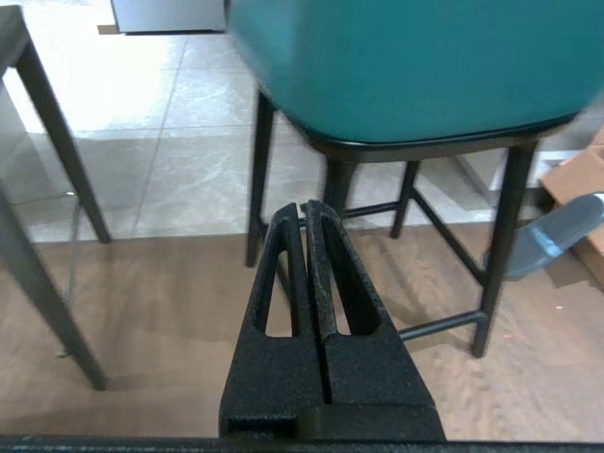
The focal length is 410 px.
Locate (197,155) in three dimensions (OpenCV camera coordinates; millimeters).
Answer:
(-349, -234, 1325)

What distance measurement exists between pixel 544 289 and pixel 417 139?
2.483 ft

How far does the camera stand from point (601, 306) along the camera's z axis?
3.096 ft

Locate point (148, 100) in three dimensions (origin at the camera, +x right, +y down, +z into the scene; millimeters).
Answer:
(-630, -514, 1614)

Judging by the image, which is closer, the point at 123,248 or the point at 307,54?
the point at 307,54

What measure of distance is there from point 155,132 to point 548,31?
4.316ft

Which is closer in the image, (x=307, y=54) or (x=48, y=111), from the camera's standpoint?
(x=307, y=54)

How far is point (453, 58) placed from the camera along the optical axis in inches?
13.42

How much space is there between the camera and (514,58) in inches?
14.03

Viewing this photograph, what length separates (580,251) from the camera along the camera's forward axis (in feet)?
3.40

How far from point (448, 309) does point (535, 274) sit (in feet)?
0.85

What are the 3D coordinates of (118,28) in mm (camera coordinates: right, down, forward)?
(-1012, -1090, 2159)

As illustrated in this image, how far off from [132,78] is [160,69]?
5.84 inches

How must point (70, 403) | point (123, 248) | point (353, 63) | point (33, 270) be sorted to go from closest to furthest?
point (353, 63) → point (33, 270) → point (70, 403) → point (123, 248)

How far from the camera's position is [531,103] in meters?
0.41

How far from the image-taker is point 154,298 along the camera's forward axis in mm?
898

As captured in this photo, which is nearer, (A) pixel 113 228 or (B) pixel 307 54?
(B) pixel 307 54

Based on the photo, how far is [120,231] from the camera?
104.9 centimetres

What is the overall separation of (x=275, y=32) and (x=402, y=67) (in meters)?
0.17

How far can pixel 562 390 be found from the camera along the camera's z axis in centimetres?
79.3

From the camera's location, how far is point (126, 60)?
1907 millimetres

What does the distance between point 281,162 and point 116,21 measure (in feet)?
5.01

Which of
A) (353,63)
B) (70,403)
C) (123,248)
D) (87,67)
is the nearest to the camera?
(353,63)
